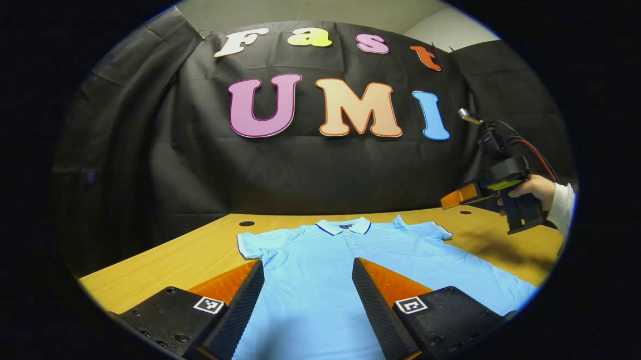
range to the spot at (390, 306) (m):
0.060
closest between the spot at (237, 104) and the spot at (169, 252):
spot at (169, 252)
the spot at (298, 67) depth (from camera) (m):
0.630
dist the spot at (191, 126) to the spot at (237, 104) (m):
0.231
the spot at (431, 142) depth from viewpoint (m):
0.654
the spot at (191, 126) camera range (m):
0.583
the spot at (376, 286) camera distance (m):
0.085
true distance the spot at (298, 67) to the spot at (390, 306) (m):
0.861
